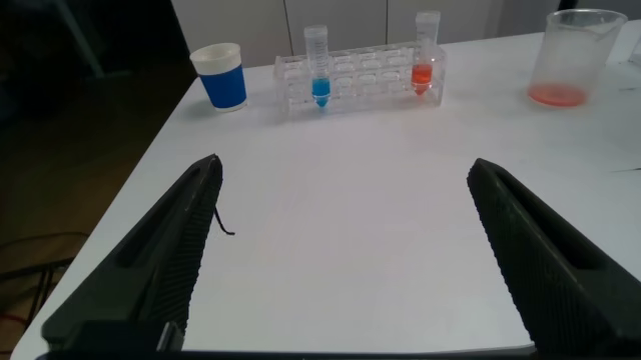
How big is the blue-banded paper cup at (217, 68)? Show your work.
True size ~ 10.8 cm
Edges: (214, 45), (223, 111)
Size in the image = sqrt((223 - 214)**2 + (111 - 45)**2) = 67 px
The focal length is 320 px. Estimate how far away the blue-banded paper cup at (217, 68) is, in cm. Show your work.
Distance = focal length * true size / size in the image = 320 * 10.8 / 67 = 51.6 cm
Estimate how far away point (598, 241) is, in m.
0.275
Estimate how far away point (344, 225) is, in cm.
32.2
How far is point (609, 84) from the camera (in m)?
0.462
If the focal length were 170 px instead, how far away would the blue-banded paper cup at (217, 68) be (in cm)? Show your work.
Distance = focal length * true size / size in the image = 170 * 10.8 / 67 = 27.4 cm
